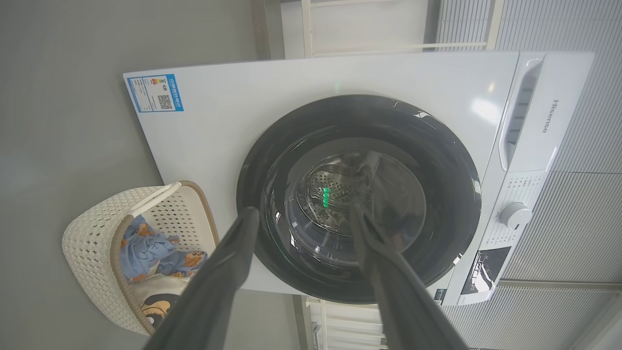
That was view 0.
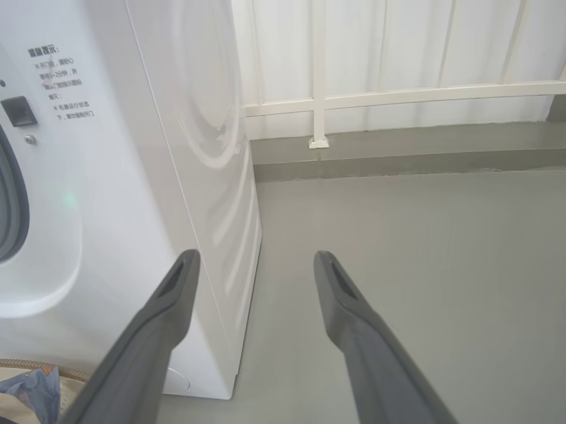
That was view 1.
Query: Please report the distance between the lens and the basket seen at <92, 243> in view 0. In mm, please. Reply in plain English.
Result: Looks like 342 mm.
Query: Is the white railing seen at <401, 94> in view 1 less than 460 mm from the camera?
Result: Nope
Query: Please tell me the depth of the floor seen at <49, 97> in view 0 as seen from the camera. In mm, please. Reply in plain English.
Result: I'd estimate 345 mm.
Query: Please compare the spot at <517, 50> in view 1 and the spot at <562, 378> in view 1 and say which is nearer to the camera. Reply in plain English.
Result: That would be the spot at <562, 378> in view 1.
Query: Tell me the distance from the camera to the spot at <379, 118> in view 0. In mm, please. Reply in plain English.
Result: About 393 mm.
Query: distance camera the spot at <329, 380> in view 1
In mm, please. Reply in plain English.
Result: About 478 mm from the camera.
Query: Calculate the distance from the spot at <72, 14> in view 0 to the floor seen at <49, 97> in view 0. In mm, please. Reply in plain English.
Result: I get 152 mm.
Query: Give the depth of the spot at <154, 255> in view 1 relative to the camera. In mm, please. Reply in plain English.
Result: 260 mm or so.
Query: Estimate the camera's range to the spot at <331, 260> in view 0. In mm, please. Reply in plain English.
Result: 591 mm.
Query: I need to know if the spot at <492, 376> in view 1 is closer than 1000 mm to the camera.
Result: Yep
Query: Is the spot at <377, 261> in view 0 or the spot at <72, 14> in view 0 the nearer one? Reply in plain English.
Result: The closer one is the spot at <377, 261> in view 0.
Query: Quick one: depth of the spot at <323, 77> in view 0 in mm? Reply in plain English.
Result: I'd say 394 mm.
